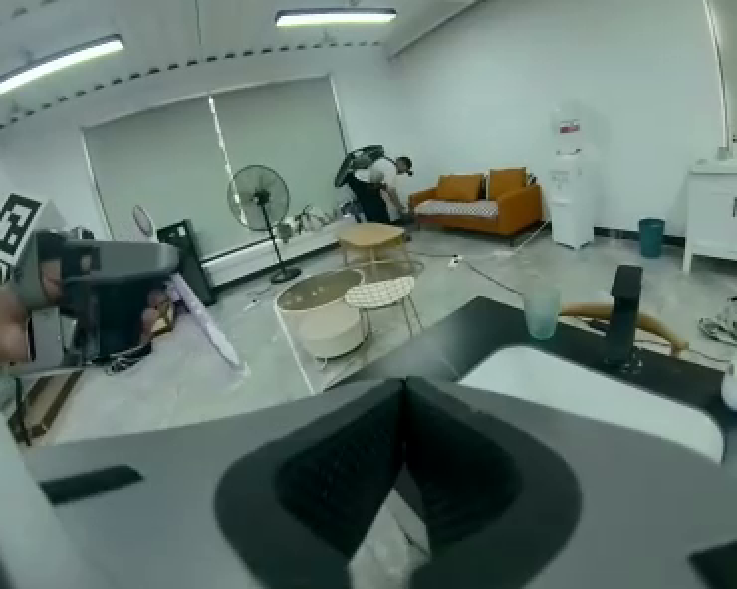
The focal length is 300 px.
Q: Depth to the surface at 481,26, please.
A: Its depth is about 2.31 m.
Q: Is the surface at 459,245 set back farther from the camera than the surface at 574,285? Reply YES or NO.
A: YES
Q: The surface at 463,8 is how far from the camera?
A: Maybe 2.26 m.
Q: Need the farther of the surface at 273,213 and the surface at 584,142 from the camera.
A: The surface at 273,213 is deeper.
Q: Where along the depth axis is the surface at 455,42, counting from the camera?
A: About 2.69 m from the camera.
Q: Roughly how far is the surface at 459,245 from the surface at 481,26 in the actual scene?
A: Somewhere around 2.51 m.
